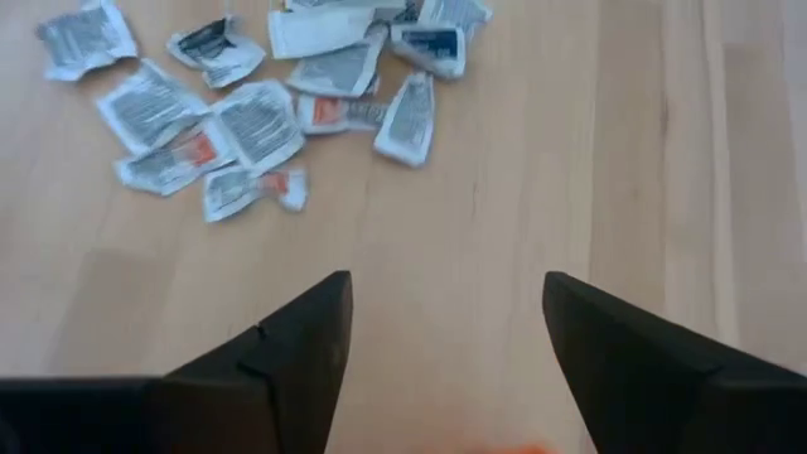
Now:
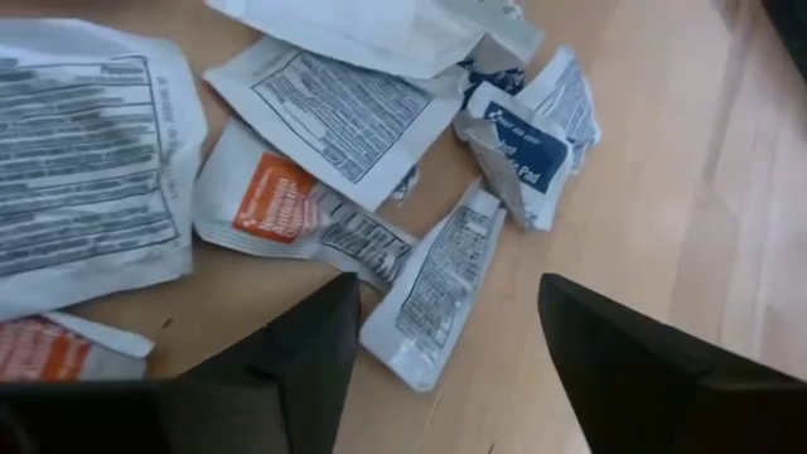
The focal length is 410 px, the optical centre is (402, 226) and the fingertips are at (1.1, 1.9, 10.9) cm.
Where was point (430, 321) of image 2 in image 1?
[408, 136]
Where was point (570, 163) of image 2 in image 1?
[459, 37]
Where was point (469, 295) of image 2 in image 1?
[428, 119]
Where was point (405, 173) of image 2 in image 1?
[369, 79]
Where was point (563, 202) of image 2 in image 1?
[469, 55]
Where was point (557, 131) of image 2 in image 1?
[446, 25]
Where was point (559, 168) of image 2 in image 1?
[457, 42]
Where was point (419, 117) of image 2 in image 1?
[366, 56]
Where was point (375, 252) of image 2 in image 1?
[372, 116]
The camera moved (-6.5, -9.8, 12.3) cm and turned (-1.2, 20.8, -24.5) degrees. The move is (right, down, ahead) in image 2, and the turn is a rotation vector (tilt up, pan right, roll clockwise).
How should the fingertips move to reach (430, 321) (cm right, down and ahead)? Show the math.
Same point in image 1: (408, 136)
Lens distortion: small
With the camera's turn undone = (408, 136) rotated by (1.2, -20.8, 24.5) degrees = (300, 101)
Parallax in y = 101 − 321 = -220 px
Pixels from centre = 101 − 226 = -125 px
Depth = (focal length × move down − pixels from centre × move ahead) / parallax = (410 × (-9.8) − (-125) × 12.3) / (-220) = (-4018 − (-1537.5)) / (-220) = -2480.5 / (-220) = 11.3 cm
Right of the camera = (x − centre x) × depth / focal length = (430 − 402) × 11.3 / 410 = 0.8 cm
Down from the camera = (y − centre y) × depth / focal length = (321 − 226) × 11.3 / 410 = 2.6 cm
From the fingertips = (right, down, depth) − fingertips = (0.8, 2.6, 11.3) − (1.1, 1.9, 10.9) = (-0.3, 0.7, 0.4) cm
Between the fingers? yes
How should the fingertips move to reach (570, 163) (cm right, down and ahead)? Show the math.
Same point in image 1: (459, 37)
Lens distortion: small
With the camera's turn undone = (459, 37) rotated by (1.2, -20.8, 24.5) degrees = (388, 39)
Parallax in x = 388 − 570 = -182 px
Pixels from centre = 388 − 402 = -14 px
Depth = (focal length × move right − pixels from centre × move ahead) / parallax = (410 × (-6.5) − (-14) × 12.3) / (-182) = (-2665 − (-172.2)) / (-182) = -2492.8 / (-182) = 13.7 cm
Right of the camera = (x − centre x) × depth / focal length = (570 − 402) × 13.7 / 410 = 5.6 cm
Down from the camera = (y − centre y) × depth / focal length = (163 − 226) × 13.7 / 410 = -2.1 cm
From the fingertips = (right, down, depth) − fingertips = (5.6, -2.1, 13.7) − (1.1, 1.9, 10.9) = (4.5, -4.0, 2.8) cm
Between the fingers? no
